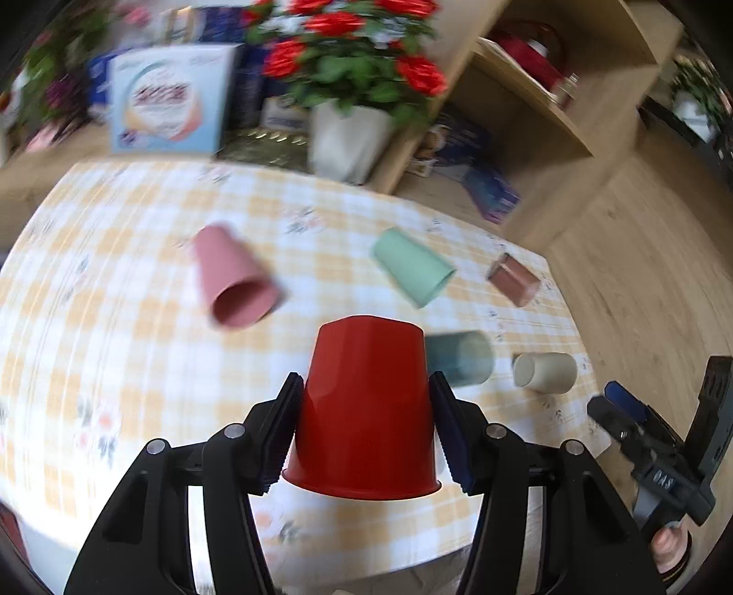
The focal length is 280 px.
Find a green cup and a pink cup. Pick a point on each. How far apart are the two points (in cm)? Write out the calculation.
Green cup: at (418, 271), depth ~ 35.2 cm
Pink cup: at (240, 292), depth ~ 28.6 cm
Gap in the image plane ~ 20.4 cm
Depth gap = 35.2 - 28.6 = 6.6 cm
Straight-line distance = sqrt(gap in the image plane**2 + depth gap**2) = sqrt(20.4**2 + 6.6**2) = 21.4 cm
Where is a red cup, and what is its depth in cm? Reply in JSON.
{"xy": [365, 424], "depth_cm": 8.6}
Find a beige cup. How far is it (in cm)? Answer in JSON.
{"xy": [543, 372], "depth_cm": 34.6}
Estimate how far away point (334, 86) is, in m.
0.33
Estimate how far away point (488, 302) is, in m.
0.47
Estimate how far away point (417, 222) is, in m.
0.52
